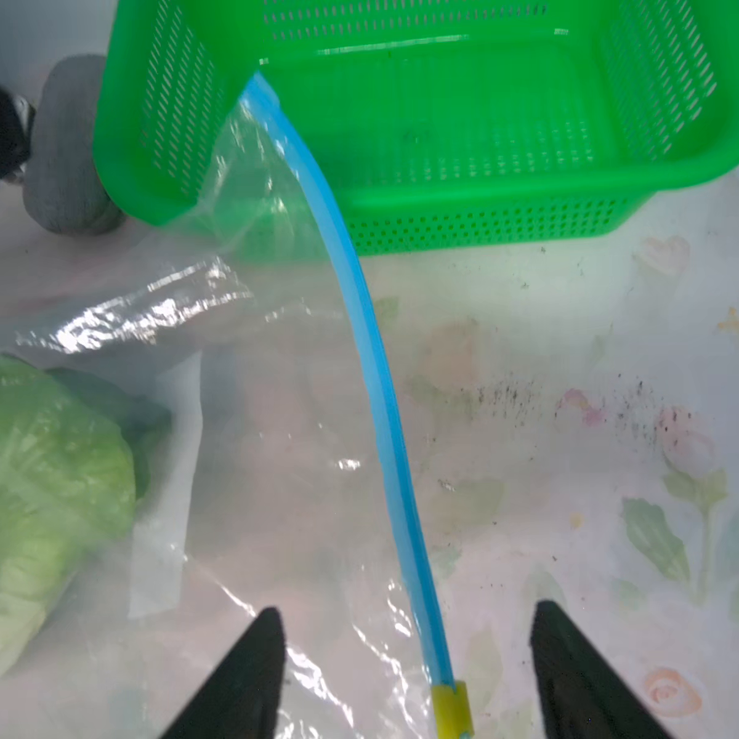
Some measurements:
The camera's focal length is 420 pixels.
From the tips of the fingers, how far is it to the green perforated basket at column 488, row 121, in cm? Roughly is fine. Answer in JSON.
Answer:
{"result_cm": 36}
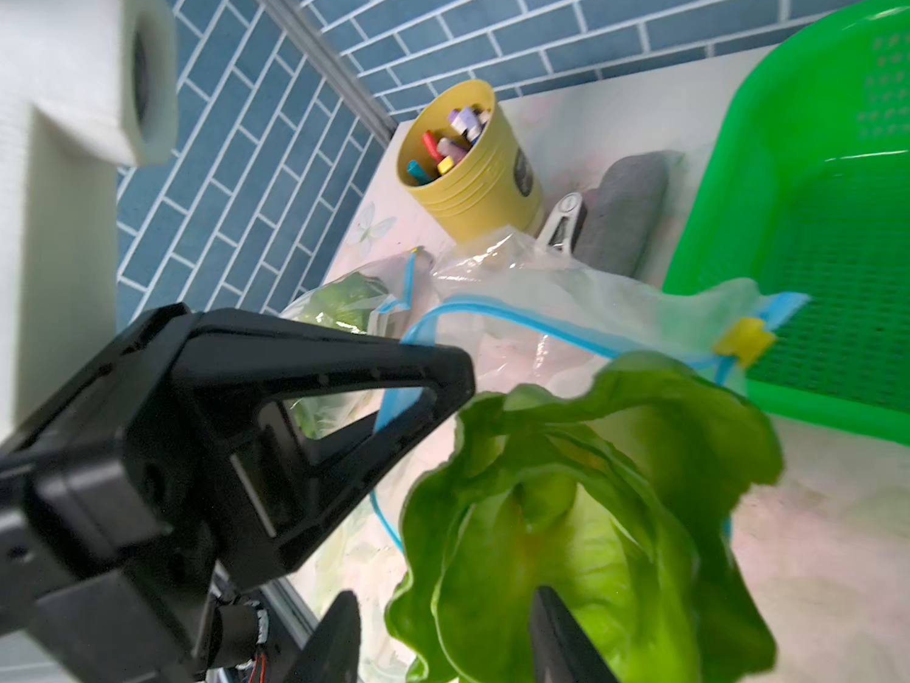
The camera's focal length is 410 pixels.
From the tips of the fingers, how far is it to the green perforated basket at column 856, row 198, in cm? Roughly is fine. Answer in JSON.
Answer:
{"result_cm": 42}
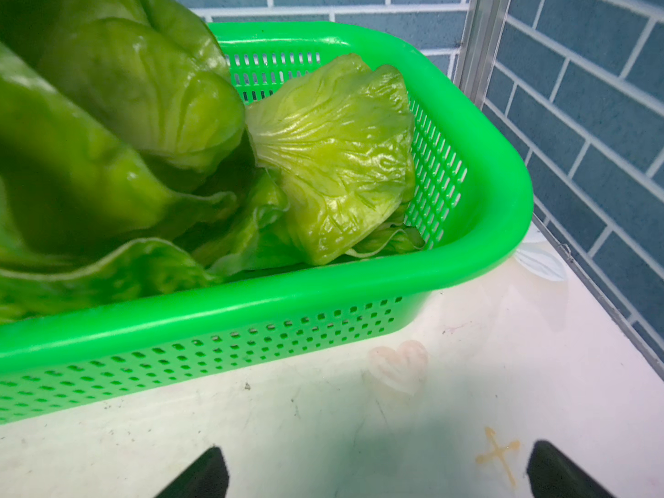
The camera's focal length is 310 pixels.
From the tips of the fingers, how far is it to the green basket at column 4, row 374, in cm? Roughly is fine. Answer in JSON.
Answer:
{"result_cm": 11}
